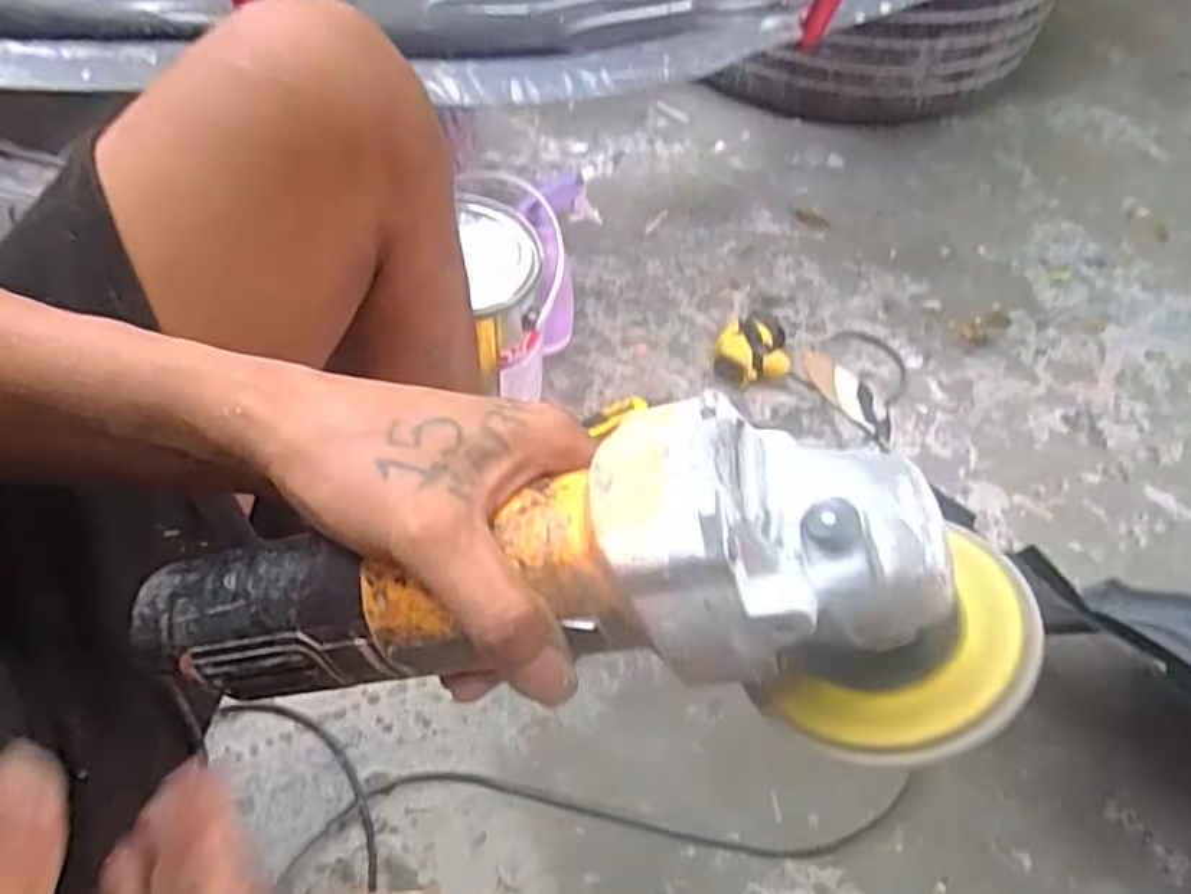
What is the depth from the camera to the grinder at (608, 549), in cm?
25.4
